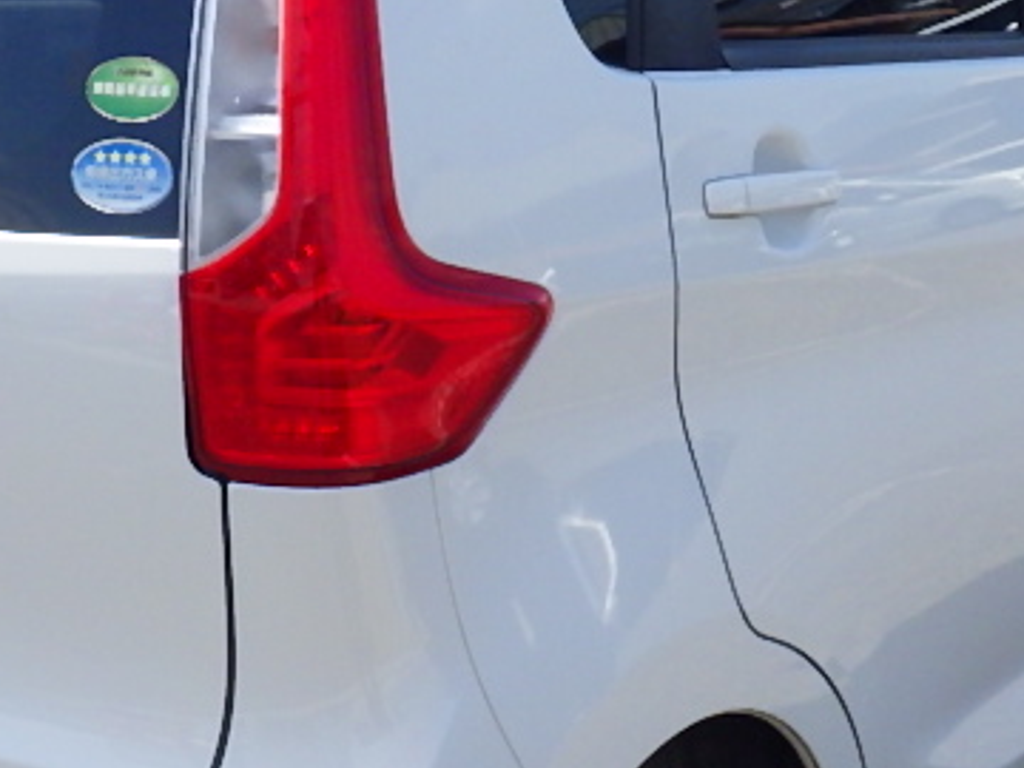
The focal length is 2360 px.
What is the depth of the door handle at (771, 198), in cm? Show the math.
Opposite edges: (702, 199), (840, 189)
Actual size ≈ 11.1 cm
Apparent size = √((840 - 702)² + (199 - 189)²) = 138 px
Depth = focal length · actual size / apparent size = 2360 · 11.1 / 138 = 189.8 cm
